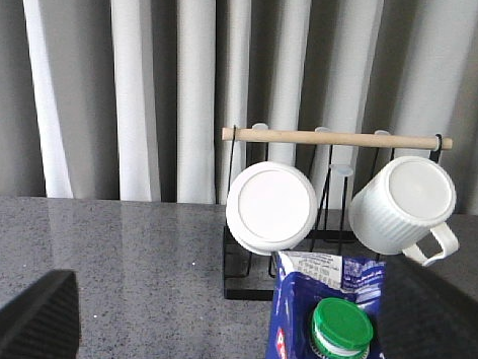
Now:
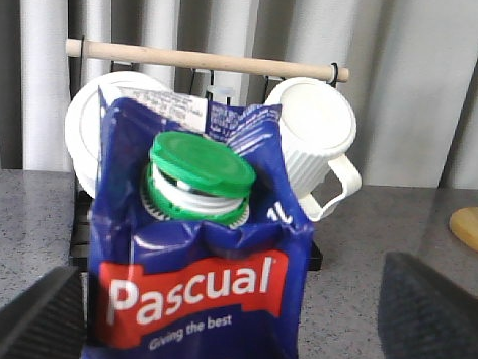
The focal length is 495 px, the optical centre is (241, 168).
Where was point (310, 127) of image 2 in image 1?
[414, 201]
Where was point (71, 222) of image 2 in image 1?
[220, 254]
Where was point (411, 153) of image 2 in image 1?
out of view
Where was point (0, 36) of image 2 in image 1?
[163, 103]
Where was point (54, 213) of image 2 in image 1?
[206, 245]
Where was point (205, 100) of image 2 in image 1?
[340, 257]
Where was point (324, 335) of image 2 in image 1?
out of view
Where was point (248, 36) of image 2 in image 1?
[361, 97]
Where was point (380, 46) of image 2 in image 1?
out of view
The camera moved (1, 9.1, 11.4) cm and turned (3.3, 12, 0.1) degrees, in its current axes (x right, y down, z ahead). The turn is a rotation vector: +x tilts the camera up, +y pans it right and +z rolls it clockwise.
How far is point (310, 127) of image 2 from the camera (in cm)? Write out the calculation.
In image 1: (414, 201)
Lens distortion: small
Corrected for the turn = (414, 201) rotated by (-3.3, -12, -0.1) degrees = (305, 227)
Shift in y = 227 - 127 = 100 px
Pixels from centre = 227 - 168 = 59 px
Depth = (focal length * move down - pixels from centre * move ahead) / shift = (495 * 9.1 - 59 * 11.4) / 100 = (4504.5 - 672.6) / 100 = 3831.9 / 100 = 38.3 cm
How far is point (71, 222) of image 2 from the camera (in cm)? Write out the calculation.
In image 1: (220, 254)
Lens distortion: small
Corrected for the turn = (220, 254) rotated by (-3.3, -12, -0.1) degrees = (113, 287)
Shift in y = 287 - 222 = 65 px
Pixels from centre = 287 - 168 = 119 px
Depth = (focal length * move down - pixels from centre * move ahead) / shift = (495 * 9.1 - 119 * 11.4) / 65 = (4504.5 - 1356.6) / 65 = 3147.9 / 65 = 48.4 cm
